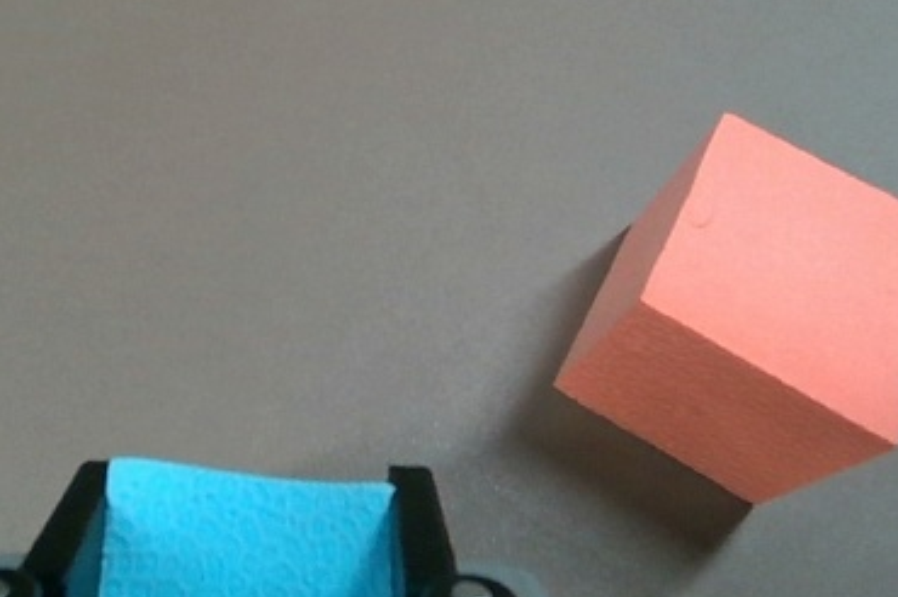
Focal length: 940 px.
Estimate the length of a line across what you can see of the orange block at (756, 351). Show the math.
True size ≈ 8.4 cm
Endpoints: (695, 471), (847, 173)
Size in pixels = √((847 − 695)² + (471 − 173)²) = 335 px
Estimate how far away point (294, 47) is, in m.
0.305
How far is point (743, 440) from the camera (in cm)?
22.2
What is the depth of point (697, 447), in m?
0.237
